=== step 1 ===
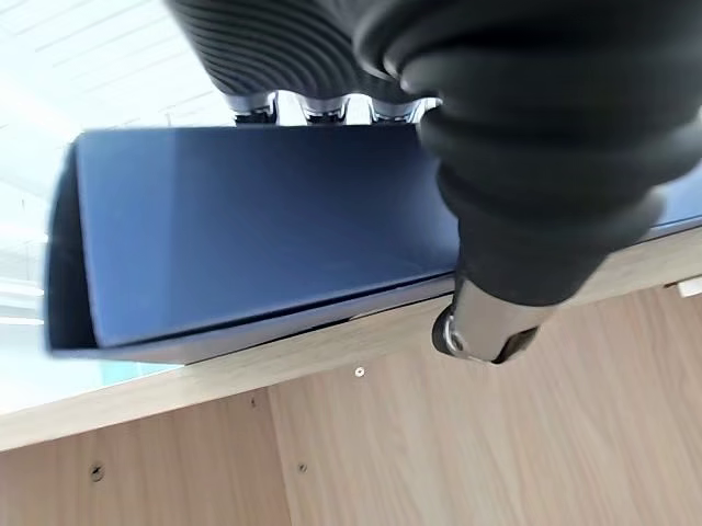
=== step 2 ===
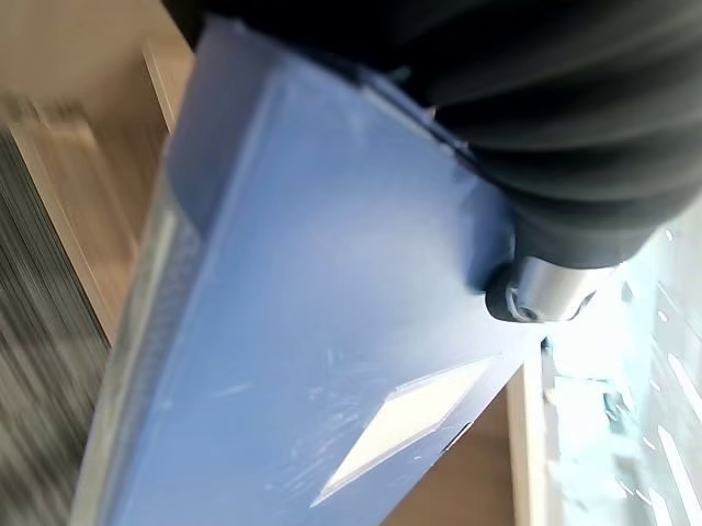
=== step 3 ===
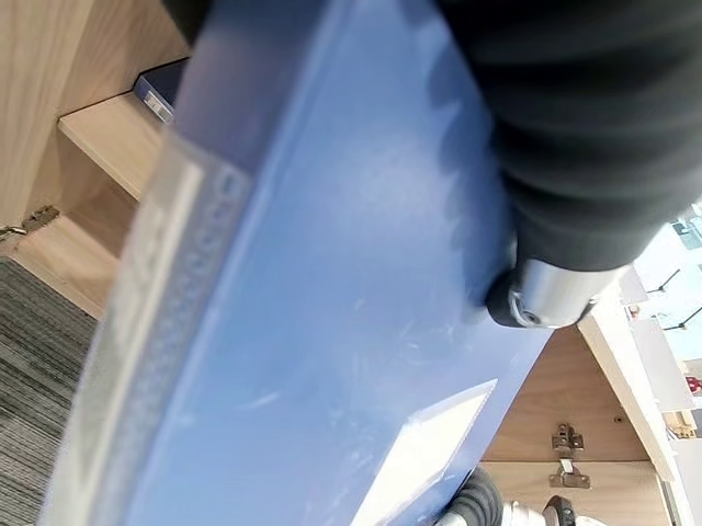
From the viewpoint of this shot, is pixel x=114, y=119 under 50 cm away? Yes
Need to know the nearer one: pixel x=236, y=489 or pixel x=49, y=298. pixel x=236, y=489
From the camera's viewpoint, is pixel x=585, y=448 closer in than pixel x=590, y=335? No
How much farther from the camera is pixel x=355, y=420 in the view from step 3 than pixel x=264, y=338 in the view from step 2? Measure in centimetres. 2.3
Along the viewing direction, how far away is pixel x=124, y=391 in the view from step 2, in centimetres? 7.2
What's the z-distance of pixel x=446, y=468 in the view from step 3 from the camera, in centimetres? 18.6
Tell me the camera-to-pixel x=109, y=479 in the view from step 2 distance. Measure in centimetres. 8.1
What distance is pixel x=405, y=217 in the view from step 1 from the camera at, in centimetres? 8.4
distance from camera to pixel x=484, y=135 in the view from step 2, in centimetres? 6.3
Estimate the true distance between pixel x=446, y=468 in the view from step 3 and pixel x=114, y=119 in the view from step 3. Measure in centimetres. 41.8
